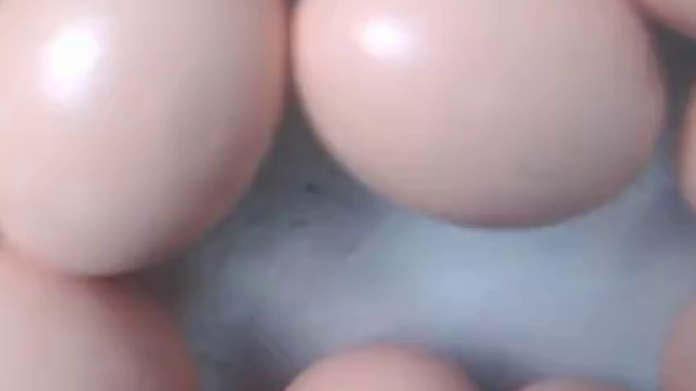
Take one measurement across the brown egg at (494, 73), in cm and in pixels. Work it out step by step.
True size ~ 4.6 cm
Edges: (297, 73), (658, 73)
Size in the image = 658 - 297 = 361 px
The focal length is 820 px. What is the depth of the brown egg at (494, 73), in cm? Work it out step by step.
Depth = focal length * true size / size in the image = 820 * 4.6 / 361 = 10.4 cm
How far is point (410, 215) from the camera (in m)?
0.16
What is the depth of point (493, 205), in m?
0.11
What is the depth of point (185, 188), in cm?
10.7
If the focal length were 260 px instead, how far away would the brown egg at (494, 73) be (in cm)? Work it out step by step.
Depth = focal length * true size / size in the image = 260 * 4.6 / 361 = 3.3 cm
